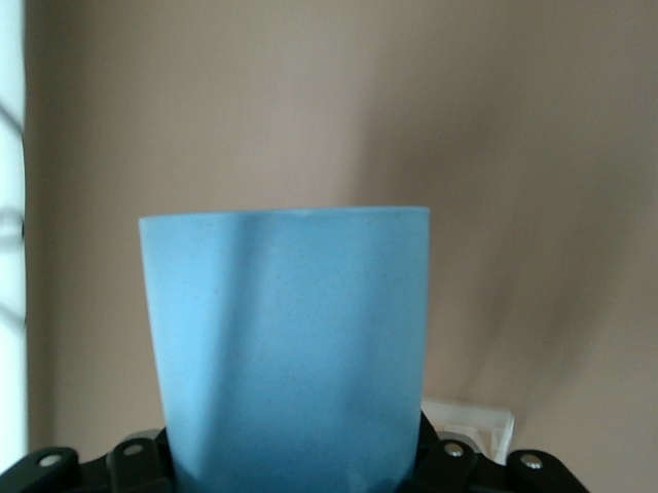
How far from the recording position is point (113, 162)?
443 mm

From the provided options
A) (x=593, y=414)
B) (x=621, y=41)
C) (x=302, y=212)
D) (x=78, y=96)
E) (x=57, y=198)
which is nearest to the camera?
(x=302, y=212)

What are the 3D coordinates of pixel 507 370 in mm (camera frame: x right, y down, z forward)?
(218, 149, 494)

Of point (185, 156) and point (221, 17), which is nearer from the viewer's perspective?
point (221, 17)

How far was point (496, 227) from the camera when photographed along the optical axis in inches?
17.56

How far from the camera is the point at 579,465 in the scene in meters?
0.529

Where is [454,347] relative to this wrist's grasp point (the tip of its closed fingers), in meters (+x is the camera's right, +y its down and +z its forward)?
(0.161, 0.057, 0.324)

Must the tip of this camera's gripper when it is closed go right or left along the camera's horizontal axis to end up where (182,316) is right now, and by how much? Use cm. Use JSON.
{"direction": "left", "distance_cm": 3.3}

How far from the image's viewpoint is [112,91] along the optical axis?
1.384 feet

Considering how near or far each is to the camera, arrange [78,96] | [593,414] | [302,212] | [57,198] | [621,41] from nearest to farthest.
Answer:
[302,212] < [621,41] < [78,96] < [57,198] < [593,414]

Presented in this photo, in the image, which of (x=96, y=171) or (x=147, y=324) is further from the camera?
(x=147, y=324)

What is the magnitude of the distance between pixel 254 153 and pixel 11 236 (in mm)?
306

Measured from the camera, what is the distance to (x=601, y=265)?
453 millimetres

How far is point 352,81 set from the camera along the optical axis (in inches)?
16.18

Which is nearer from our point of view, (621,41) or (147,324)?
(621,41)

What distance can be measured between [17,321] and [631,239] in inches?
29.48

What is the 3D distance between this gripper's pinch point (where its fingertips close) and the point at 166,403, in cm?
6.5

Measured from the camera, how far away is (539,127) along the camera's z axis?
416mm

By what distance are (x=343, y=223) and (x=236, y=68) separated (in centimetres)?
38.0

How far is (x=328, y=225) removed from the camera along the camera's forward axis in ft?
0.312

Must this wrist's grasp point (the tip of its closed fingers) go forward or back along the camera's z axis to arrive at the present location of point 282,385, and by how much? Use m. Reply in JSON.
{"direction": "back", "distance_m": 0.050}

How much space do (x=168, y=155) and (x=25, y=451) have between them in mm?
480

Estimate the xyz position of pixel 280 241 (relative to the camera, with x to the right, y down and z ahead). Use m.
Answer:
(-0.013, -0.002, 0.101)

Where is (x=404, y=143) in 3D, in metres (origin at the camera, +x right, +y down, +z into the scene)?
(0.077, -0.115, 0.426)

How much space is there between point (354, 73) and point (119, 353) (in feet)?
1.458

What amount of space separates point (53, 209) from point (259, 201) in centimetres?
24.2

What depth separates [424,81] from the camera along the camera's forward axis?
1.340 ft
